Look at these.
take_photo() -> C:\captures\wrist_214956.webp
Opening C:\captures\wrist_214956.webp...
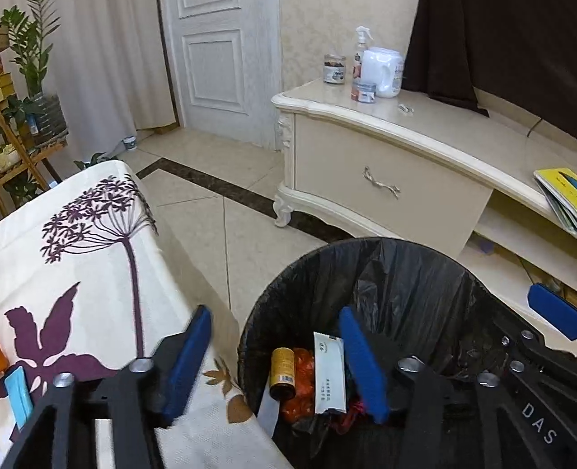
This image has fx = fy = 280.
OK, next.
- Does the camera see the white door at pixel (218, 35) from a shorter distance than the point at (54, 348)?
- no
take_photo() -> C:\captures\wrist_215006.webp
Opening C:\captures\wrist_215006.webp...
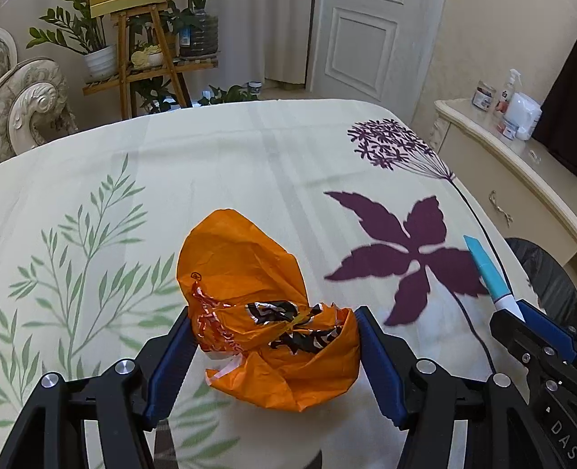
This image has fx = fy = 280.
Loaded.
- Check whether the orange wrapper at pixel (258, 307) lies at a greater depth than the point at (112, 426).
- yes
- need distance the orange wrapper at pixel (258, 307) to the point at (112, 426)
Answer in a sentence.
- The straight-line distance between the orange wrapper at pixel (258, 307) and the point at (112, 426) is 6.1 cm.
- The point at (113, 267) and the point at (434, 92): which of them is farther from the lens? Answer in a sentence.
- In this photo, of the point at (113, 267) and the point at (434, 92), the more distant one is the point at (434, 92).
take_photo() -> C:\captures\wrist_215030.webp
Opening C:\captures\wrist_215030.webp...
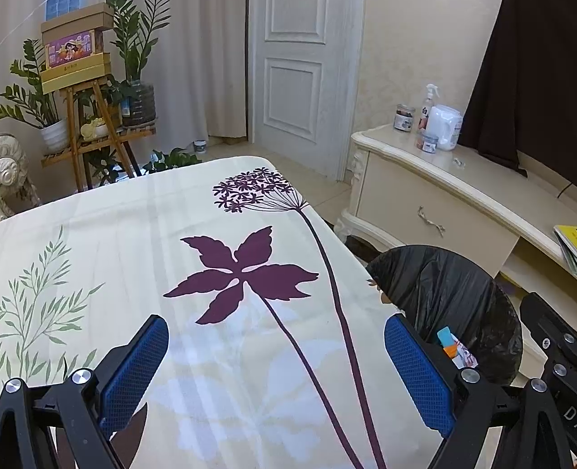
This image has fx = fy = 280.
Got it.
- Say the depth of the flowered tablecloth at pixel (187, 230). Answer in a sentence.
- Looking through the camera, the flowered tablecloth at pixel (187, 230) is about 30.2 cm away.
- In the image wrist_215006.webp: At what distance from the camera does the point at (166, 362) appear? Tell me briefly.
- The camera depth at the point at (166, 362) is 7.3 cm.
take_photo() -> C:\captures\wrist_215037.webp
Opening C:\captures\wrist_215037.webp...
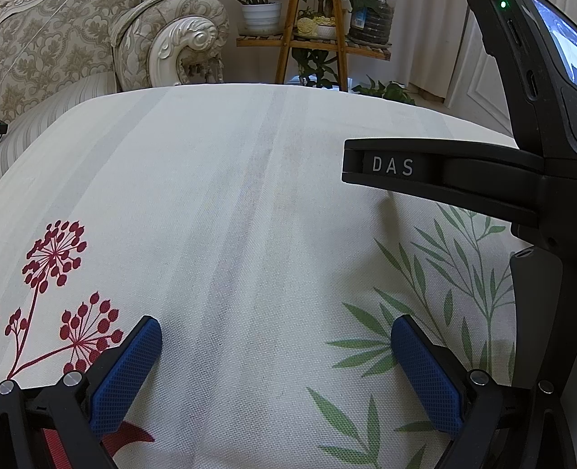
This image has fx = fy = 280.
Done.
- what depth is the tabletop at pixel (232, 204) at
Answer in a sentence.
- The picture puts the tabletop at pixel (232, 204) at a depth of 15.2 cm.
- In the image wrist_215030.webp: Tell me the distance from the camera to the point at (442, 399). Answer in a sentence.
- The camera sees the point at (442, 399) at a depth of 6.3 cm.
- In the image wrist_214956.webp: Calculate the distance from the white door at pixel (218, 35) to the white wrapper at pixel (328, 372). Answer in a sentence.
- The actual distance between the white door at pixel (218, 35) and the white wrapper at pixel (328, 372) is close to 168.3 cm.
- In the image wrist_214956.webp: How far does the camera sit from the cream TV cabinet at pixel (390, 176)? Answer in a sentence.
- The cream TV cabinet at pixel (390, 176) appears at a camera distance of 71.5 cm.
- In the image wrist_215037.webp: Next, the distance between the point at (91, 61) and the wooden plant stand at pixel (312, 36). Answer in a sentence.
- A straight line from the point at (91, 61) to the wooden plant stand at pixel (312, 36) would be 93.9 cm long.
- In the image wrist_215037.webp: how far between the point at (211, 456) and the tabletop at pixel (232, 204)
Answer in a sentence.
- The straight-line distance between the point at (211, 456) and the tabletop at pixel (232, 204) is 12.5 cm.
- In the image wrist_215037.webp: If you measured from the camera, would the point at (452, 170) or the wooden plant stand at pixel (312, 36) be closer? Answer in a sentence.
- Comparing the point at (452, 170) with the wooden plant stand at pixel (312, 36), the nearer to the camera is the point at (452, 170).
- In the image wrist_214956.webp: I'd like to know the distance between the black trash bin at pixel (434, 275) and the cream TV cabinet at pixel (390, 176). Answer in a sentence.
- The actual distance between the black trash bin at pixel (434, 275) and the cream TV cabinet at pixel (390, 176) is close to 49.6 cm.
